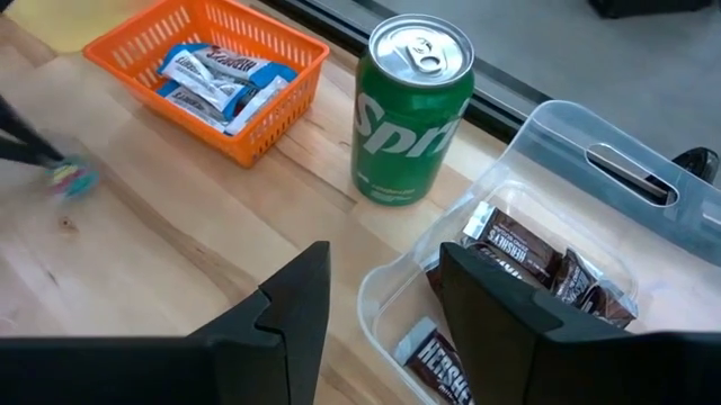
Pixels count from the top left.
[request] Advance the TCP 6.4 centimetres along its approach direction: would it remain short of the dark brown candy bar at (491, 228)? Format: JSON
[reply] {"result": true}
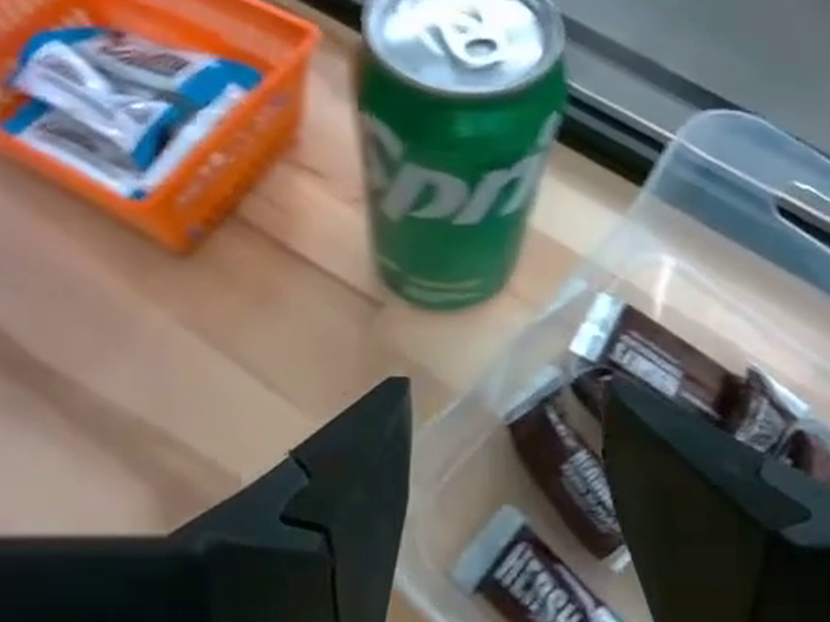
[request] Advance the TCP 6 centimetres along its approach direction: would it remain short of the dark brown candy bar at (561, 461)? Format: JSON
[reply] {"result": true}
